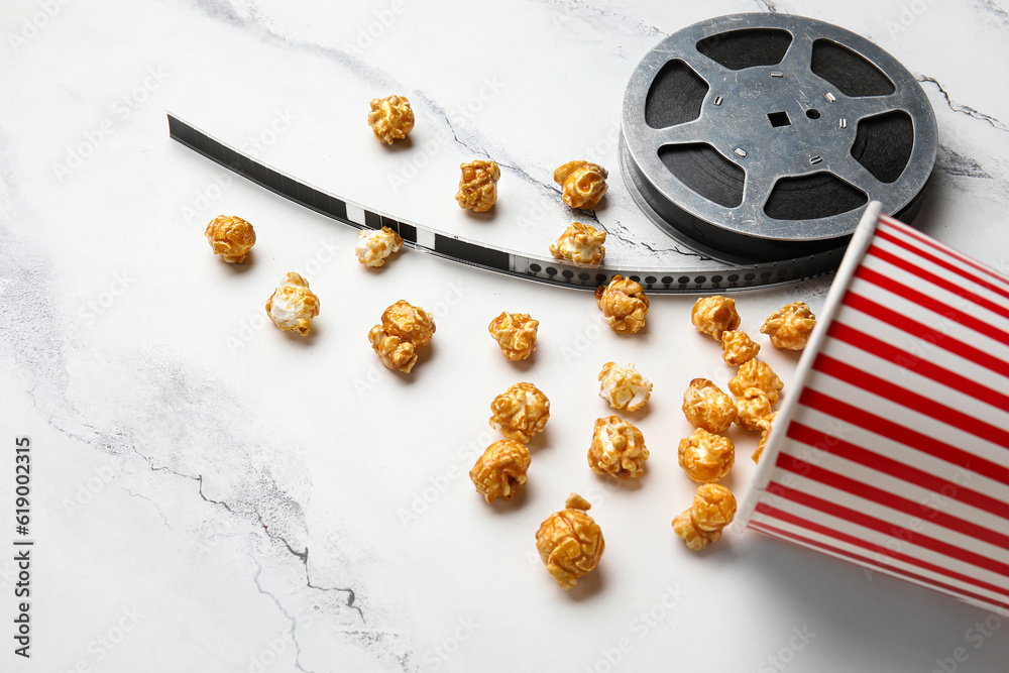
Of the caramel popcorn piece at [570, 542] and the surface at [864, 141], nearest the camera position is the caramel popcorn piece at [570, 542].
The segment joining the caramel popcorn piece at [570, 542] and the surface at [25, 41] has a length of 38.4 centimeters.
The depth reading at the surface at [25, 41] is 67.9 centimeters.
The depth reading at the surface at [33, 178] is 63.0 centimeters.
